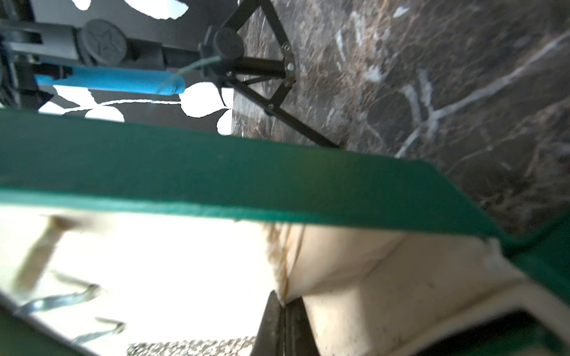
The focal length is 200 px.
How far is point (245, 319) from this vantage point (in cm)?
12.3

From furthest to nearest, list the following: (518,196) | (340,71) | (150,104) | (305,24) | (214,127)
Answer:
(214,127) → (150,104) → (305,24) → (340,71) → (518,196)

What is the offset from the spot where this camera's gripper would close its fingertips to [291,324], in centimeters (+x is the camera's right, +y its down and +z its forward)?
(0.3, -0.4, -2.5)

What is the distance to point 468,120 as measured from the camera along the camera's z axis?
9.2 centimetres

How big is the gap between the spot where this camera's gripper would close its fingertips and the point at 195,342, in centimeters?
9.2

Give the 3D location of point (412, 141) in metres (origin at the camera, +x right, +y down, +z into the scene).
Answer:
(0.075, -0.022, 0.115)

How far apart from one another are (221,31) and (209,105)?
322mm

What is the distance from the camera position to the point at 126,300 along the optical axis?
105 millimetres

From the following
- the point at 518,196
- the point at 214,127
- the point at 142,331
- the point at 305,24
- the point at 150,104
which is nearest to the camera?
the point at 518,196

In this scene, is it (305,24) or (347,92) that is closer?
(347,92)

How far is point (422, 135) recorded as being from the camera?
0.110m

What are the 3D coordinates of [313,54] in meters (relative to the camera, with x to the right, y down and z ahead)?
(0.028, -0.109, 0.182)

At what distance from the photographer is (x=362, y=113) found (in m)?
0.143

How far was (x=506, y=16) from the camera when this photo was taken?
78 mm

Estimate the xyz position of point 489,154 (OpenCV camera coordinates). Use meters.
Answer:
(0.091, -0.012, 0.087)

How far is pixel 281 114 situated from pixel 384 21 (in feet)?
0.275

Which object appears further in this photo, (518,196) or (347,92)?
(347,92)

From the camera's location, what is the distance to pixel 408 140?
4.60 inches

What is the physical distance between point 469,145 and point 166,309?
176 millimetres

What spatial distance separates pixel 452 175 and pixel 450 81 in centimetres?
4.2

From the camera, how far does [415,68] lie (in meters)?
0.109

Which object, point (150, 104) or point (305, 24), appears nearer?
point (305, 24)

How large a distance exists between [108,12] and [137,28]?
3.4cm

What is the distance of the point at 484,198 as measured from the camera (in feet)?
0.297

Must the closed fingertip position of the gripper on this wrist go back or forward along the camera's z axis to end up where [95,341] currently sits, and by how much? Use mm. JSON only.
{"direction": "forward", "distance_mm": 28}

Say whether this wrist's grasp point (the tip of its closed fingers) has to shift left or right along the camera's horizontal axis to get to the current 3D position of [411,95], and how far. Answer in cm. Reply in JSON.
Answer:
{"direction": "right", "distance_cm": 7.2}

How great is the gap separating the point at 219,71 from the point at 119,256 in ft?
0.424
